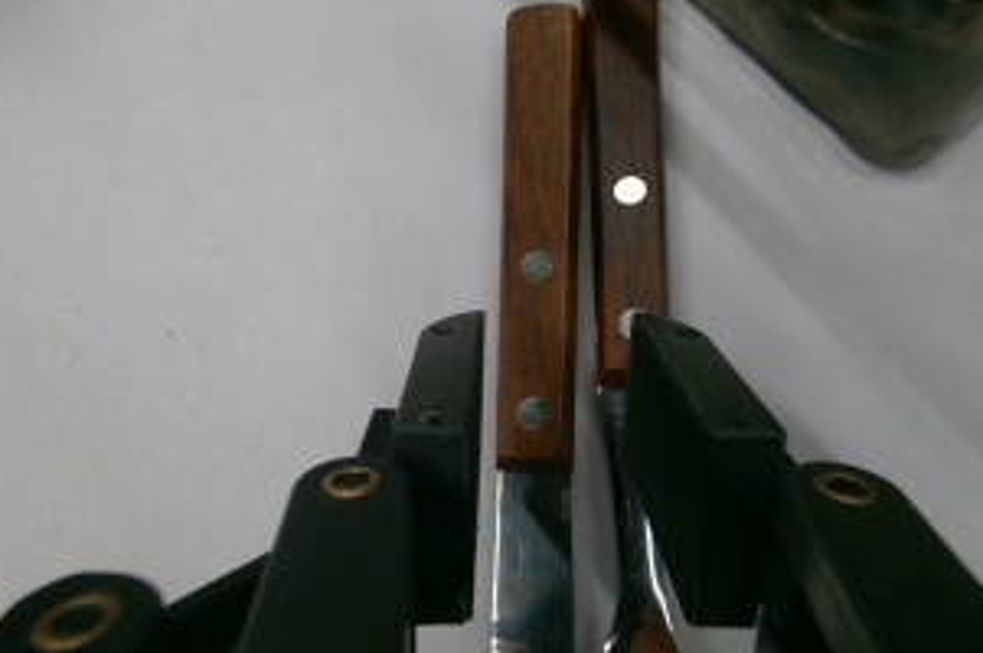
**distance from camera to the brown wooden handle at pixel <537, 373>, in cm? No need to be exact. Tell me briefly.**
Looks like 11 cm.

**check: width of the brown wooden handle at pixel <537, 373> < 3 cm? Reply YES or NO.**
YES

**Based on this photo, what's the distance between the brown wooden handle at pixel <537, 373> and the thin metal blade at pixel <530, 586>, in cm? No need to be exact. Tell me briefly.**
Straight line: 3 cm.

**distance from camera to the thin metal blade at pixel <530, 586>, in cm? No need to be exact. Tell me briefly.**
9 cm.

